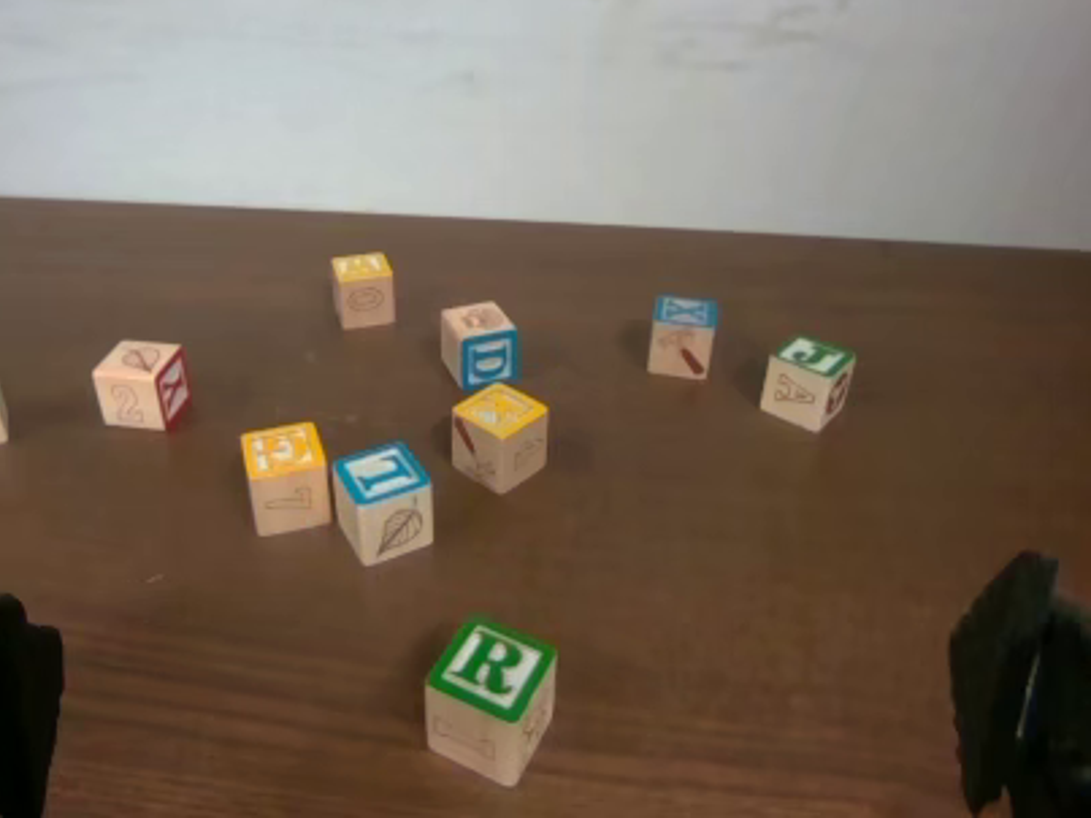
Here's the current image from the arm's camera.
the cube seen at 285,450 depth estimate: 13.8 inches
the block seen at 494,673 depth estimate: 10.2 inches
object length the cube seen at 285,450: 1.7 inches
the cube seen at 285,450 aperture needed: 1.1 inches
